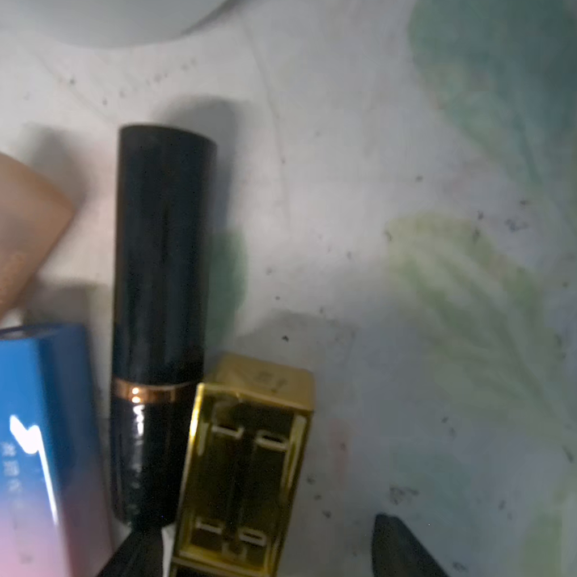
Question: How far does the gold-cased lipstick at <243, 436> sit from the gripper fingertips?
A. 3.2 centimetres B. 7.1 centimetres C. 15.5 centimetres D. 34.1 centimetres
Answer: A.

